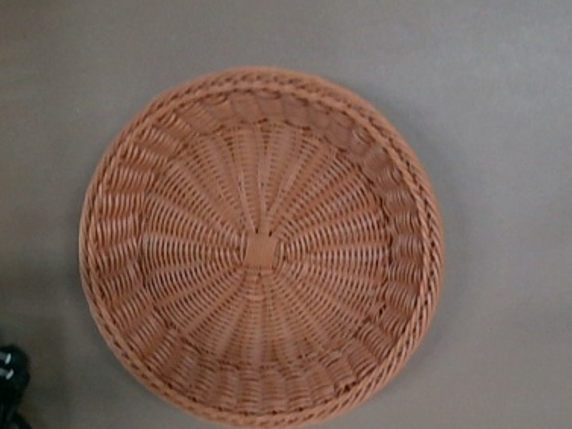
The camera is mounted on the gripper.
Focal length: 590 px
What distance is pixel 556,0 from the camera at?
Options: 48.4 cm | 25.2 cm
48.4 cm
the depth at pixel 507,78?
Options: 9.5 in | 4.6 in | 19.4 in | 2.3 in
19.4 in
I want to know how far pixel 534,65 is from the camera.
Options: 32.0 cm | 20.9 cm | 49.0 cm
49.0 cm
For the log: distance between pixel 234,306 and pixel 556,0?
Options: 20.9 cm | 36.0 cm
36.0 cm
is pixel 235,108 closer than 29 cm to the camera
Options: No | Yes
No
